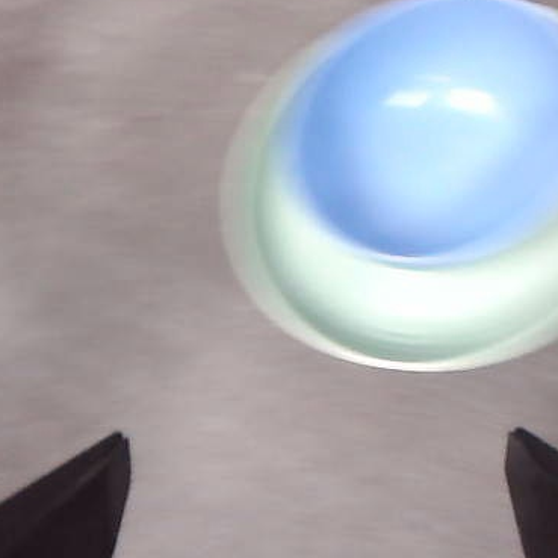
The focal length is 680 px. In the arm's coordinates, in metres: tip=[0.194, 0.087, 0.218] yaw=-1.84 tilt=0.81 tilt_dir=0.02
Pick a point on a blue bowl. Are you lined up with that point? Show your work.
Blue bowl: pixel (445, 126)
Spot straight below the gripper: (445, 528)
Offset right in the picture ~ 0.014 m
Offset up in the picture ~ 0.200 m
Picture right, in the arm's axes = (cos(yaw), sin(yaw)) = (cos(-1.84), sin(-1.84)) = (-0.266, -0.964)
Picture up, in the arm's axes = (-sin(yaw), cos(yaw)) = (0.964, -0.266)
Move = offset right * picture right + offset up * picture up = 0.014 * (-0.266, -0.964) + 0.200 * (0.964, -0.266) = (0.189, -0.067) m
Goal = tip + move = (0.194, 0.087) + (0.189, -0.067) = (0.383, 0.020) m
Distance to move = sqrt(0.189**2 + (-0.067)**2) = 0.201 m
Lined up (within 0.02 m)? 0.201 >= 0.02, so no
